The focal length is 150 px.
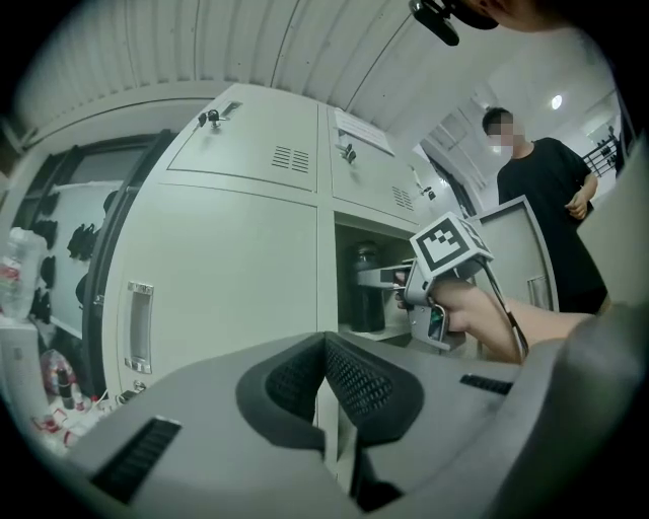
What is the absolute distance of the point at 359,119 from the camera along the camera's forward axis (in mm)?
471

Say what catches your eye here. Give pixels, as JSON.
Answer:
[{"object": "bottle", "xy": [367, 290]}]

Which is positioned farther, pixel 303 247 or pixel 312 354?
pixel 303 247

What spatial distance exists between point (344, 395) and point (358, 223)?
276 millimetres

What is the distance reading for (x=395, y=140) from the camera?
0.529m

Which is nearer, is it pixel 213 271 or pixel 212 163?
pixel 213 271

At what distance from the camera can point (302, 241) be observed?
222mm

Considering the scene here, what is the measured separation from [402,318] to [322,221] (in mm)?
367

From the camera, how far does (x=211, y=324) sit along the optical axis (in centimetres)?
14.6

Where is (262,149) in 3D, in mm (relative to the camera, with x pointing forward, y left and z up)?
(245, 118, 208)

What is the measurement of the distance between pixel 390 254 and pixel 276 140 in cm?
44.6

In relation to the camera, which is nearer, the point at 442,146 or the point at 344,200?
the point at 344,200

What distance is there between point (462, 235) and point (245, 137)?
15.62 inches

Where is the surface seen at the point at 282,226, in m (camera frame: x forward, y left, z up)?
(0.217, 0.061, 0.046)

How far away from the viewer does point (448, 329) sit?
16.3 cm

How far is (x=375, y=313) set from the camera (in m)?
0.313

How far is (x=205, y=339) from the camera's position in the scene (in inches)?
5.44

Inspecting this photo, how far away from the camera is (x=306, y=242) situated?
0.736 feet
